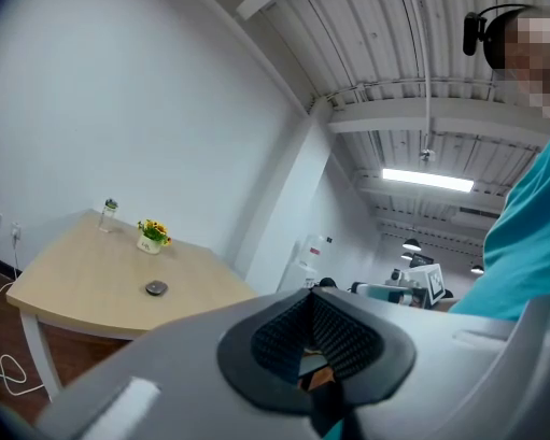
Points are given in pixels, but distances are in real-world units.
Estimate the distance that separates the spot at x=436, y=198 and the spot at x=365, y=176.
1.52 m
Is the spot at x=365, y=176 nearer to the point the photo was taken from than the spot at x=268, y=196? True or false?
false
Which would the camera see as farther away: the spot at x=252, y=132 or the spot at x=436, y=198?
the spot at x=436, y=198
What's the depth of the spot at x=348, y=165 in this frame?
2.76 m
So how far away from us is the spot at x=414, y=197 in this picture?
2.35 m
